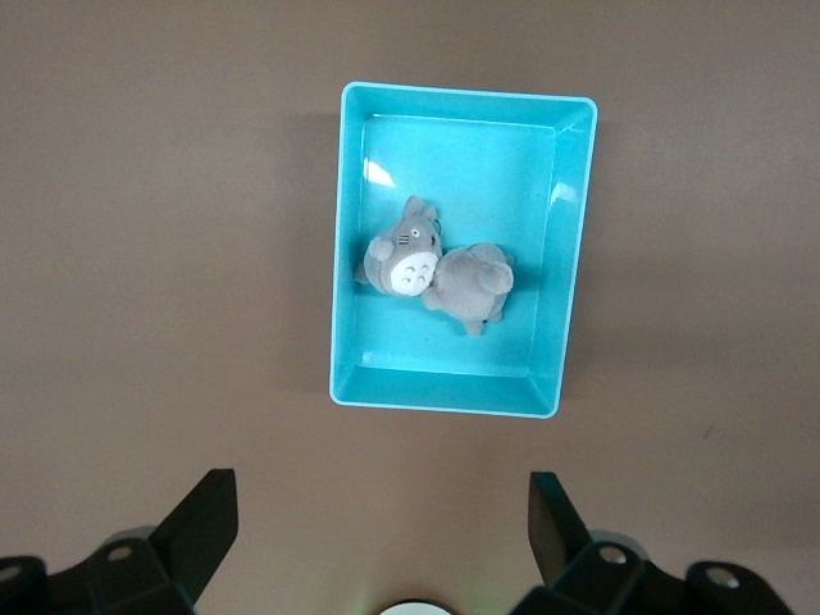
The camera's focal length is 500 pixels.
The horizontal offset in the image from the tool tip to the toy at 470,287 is 7 centimetres right.
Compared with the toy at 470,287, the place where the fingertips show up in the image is lower.
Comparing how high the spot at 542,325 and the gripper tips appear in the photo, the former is higher.
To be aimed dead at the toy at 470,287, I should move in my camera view up.
